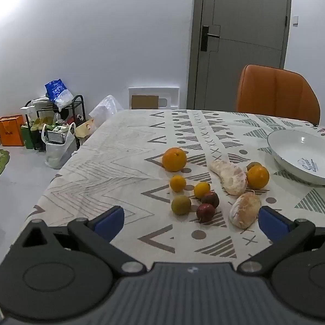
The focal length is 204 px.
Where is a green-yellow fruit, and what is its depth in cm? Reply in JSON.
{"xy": [181, 205], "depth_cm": 26.9}
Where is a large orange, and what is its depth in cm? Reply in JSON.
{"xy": [174, 159], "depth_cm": 34.5}
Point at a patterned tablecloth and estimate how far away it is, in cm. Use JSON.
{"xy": [128, 146], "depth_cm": 42.3}
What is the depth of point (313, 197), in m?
0.316
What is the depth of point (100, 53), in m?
1.525
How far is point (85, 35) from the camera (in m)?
1.408
